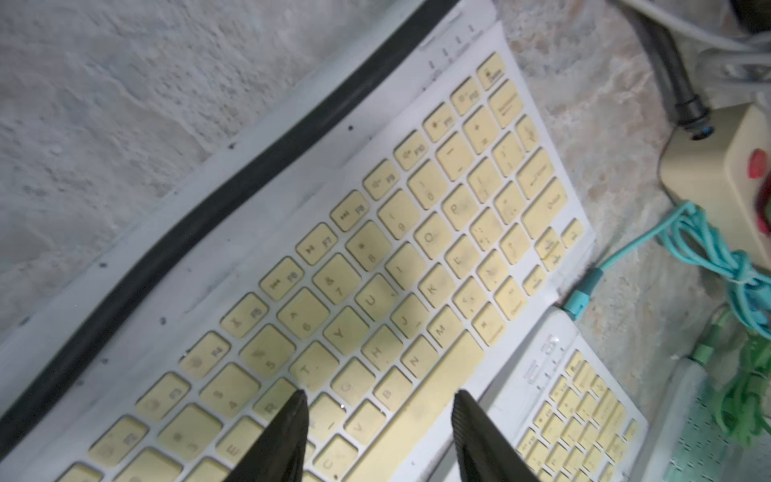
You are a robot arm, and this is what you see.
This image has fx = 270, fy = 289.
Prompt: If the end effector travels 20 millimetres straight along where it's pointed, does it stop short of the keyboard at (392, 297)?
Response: yes

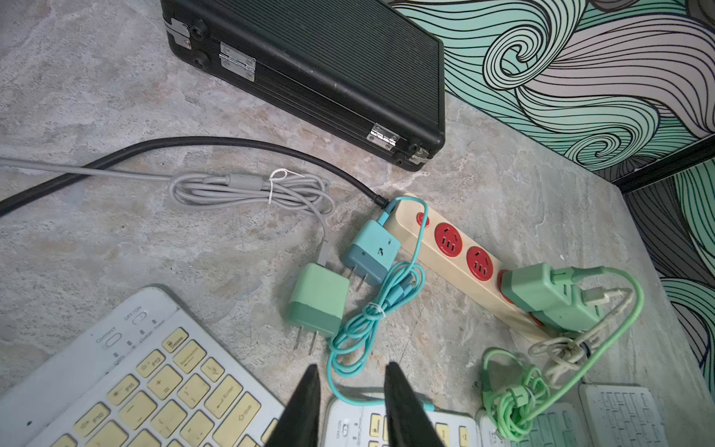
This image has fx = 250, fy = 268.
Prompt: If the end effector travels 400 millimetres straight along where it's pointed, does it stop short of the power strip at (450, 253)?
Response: no

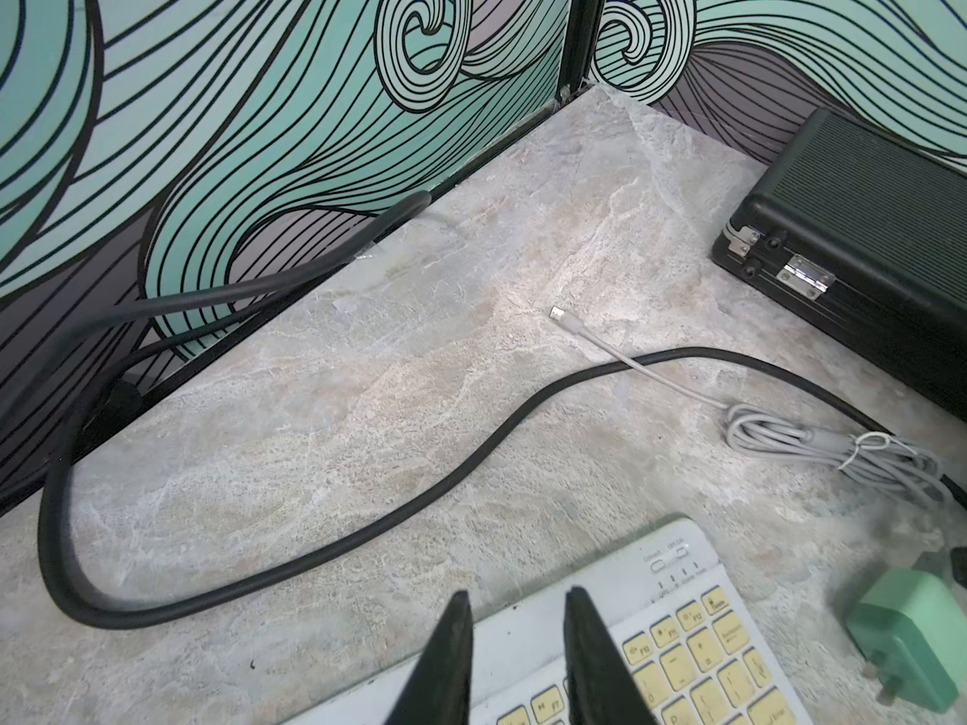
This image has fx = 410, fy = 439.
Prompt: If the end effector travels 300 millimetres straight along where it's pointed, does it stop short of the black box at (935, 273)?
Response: no

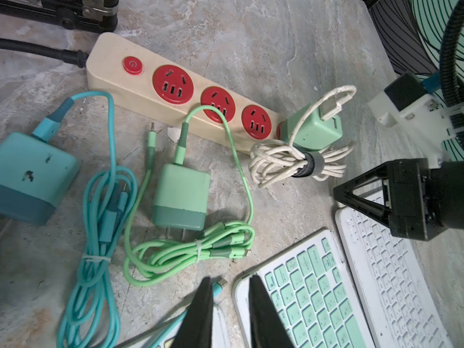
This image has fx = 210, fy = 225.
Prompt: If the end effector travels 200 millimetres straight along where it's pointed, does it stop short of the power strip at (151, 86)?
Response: no

